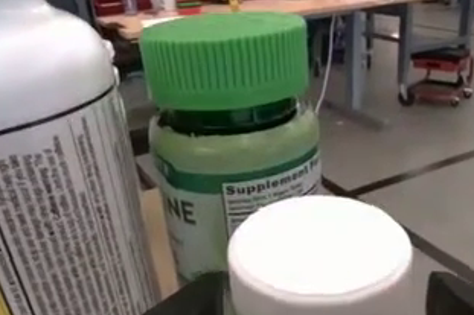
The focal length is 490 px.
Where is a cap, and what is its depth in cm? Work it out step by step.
Location: (224, 60)
Endpoints: (144, 65), (307, 58)
Span in pixels = √((307 − 144)² + (65 − 58)²) = 163 px
Physical span ≈ 4.0 cm
Depth = focal length × physical span / span in pixels = 490 × 4.0 / 163 = 12.0 cm
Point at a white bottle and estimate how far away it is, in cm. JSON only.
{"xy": [320, 254], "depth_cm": 8.5}
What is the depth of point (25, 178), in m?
0.099
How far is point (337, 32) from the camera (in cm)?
350.8
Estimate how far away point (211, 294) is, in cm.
9.3
